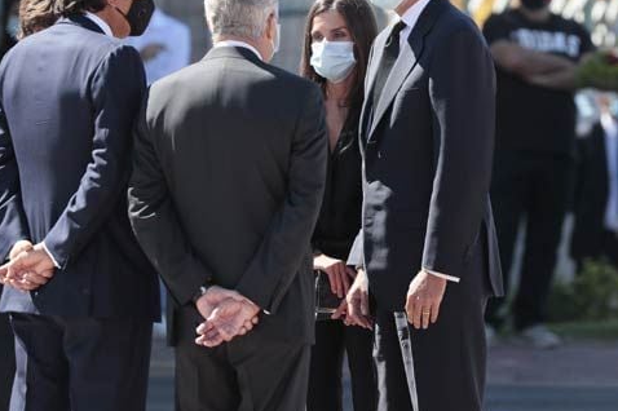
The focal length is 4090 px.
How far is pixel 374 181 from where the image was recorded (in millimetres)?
13248

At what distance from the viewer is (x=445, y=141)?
12.8 m

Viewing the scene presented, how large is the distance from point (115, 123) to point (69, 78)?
241 millimetres

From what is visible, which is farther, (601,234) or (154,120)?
(601,234)

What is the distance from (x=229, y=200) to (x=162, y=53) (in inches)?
507

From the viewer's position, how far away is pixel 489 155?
12951mm

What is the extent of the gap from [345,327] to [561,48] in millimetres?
10181

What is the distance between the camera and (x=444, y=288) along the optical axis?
42.3 feet

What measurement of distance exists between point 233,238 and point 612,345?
510 inches

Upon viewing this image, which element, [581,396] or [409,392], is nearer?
[409,392]

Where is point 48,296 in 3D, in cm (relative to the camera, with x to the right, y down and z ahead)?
(-82, 29, 1287)

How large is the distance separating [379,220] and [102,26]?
109cm

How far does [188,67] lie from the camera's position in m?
12.7

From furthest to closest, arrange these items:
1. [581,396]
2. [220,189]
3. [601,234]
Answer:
[601,234], [581,396], [220,189]

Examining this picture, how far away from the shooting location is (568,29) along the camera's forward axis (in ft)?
81.1

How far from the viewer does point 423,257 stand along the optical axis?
42.3 feet

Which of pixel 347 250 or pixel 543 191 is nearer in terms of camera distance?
pixel 347 250

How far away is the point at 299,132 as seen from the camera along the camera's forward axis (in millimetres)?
12556

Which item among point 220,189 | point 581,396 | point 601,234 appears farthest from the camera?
point 601,234

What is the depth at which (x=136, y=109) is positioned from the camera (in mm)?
12870

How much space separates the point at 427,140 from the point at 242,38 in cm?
69

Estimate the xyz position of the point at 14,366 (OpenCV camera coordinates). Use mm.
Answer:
(-1003, 549, 13958)

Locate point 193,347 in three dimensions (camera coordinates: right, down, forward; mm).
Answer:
(-364, 445, 12858)
